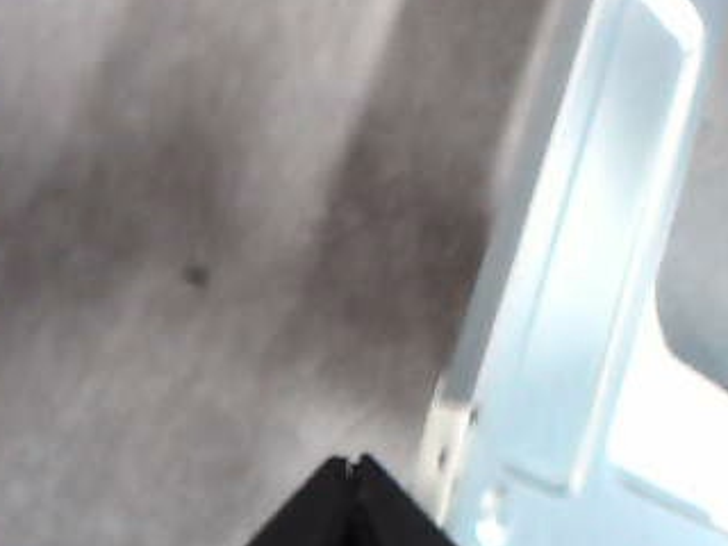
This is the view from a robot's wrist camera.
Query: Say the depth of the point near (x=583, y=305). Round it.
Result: 14 centimetres
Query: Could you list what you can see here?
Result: A pale blue-white panel-like object, a blotchy grey-brown surface, and a dark gripper tip
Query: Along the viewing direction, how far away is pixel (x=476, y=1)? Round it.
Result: 19 centimetres
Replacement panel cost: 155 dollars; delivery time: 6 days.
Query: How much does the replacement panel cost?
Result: 155 dollars
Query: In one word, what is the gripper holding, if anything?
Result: Nothing
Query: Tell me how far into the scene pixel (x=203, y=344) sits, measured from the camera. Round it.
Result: 15 centimetres
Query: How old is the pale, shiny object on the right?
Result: Can't tell its age from a photo
